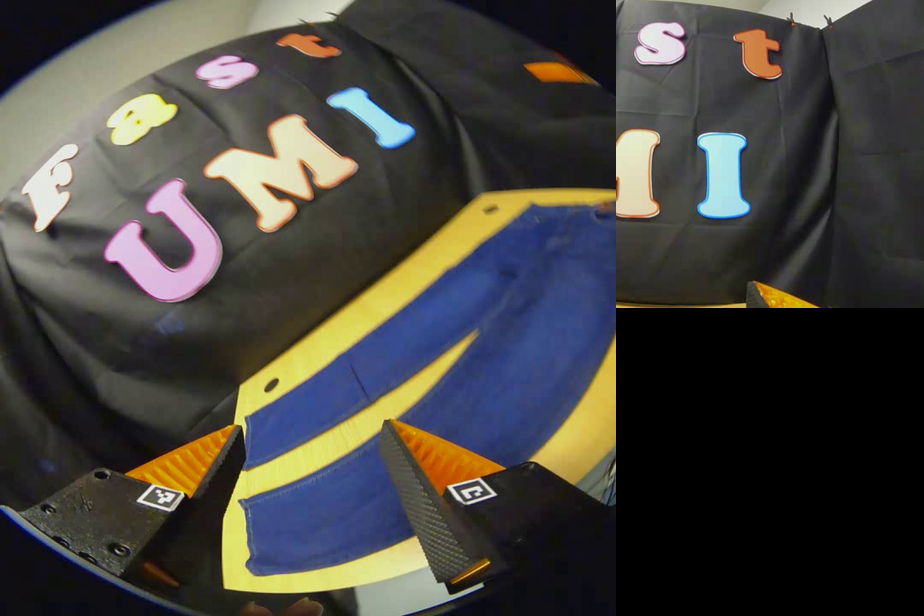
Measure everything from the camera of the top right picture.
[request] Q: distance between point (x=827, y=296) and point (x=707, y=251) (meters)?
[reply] ~0.544 meters
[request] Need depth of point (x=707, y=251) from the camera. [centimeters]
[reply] That's 70.0 centimeters.
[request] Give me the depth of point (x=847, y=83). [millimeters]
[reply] Depth: 980 millimeters.
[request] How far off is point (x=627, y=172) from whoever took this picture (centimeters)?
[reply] Roughly 64.7 centimeters.
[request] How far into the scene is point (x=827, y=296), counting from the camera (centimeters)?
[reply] The camera is 87.5 centimeters from point (x=827, y=296).
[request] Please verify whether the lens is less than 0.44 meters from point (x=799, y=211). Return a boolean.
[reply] False
